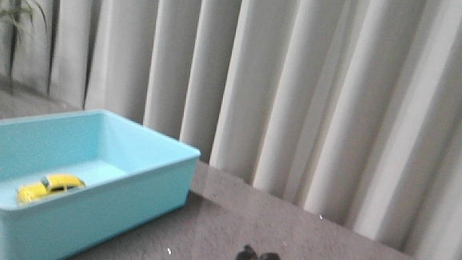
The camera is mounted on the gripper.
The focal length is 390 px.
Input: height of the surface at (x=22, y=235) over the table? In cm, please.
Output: 6.3 cm
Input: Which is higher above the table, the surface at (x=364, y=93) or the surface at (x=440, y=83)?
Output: The surface at (x=440, y=83)
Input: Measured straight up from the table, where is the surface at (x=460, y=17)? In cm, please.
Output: 39.2 cm
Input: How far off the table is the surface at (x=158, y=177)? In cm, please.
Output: 8.2 cm
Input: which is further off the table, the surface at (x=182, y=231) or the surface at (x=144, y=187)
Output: The surface at (x=144, y=187)
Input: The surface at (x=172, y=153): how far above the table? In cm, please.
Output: 8.2 cm
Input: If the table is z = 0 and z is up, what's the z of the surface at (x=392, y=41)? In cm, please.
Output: 34.1 cm
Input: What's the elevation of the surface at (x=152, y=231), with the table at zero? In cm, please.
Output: 0.0 cm
